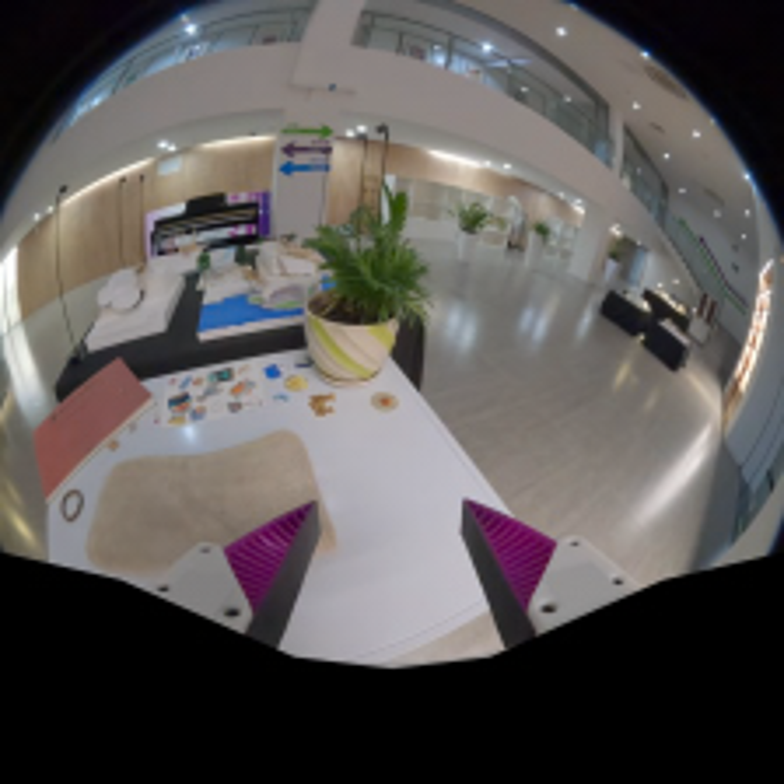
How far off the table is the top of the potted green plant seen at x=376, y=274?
The top of the potted green plant seen at x=376, y=274 is 307 mm above the table.
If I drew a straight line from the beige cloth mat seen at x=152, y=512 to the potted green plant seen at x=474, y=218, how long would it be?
The potted green plant seen at x=474, y=218 lies at a distance from the beige cloth mat seen at x=152, y=512 of about 5300 mm.
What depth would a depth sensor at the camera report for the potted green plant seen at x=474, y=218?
The z-distance from the camera to the potted green plant seen at x=474, y=218 is 4335 mm.
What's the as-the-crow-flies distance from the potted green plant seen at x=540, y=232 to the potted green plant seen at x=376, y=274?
A straight line from the potted green plant seen at x=540, y=232 to the potted green plant seen at x=376, y=274 would be 6573 mm long.
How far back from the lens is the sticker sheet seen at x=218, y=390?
Along the camera's viewing axis, the sticker sheet seen at x=218, y=390 is 524 mm out.
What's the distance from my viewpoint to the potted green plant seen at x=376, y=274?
The camera sees the potted green plant seen at x=376, y=274 at a depth of 471 mm.
